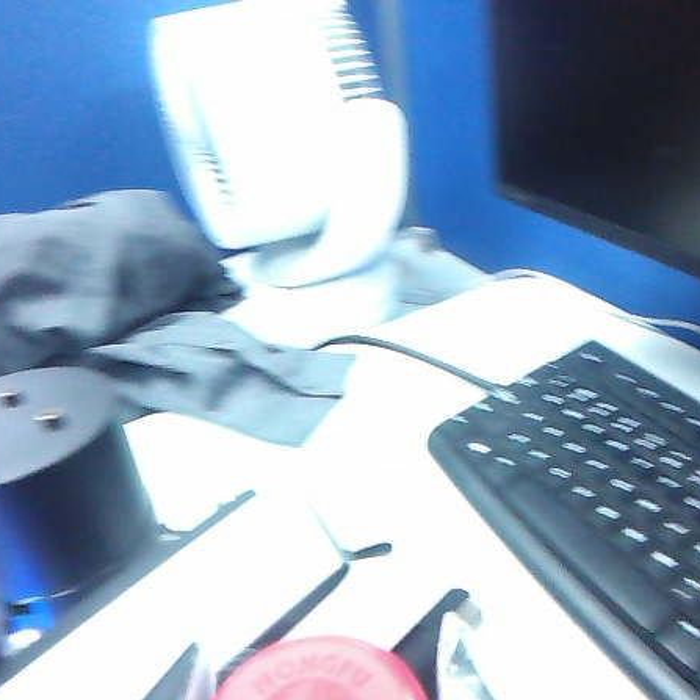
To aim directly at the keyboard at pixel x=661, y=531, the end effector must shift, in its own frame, down.
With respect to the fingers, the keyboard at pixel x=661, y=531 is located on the right.
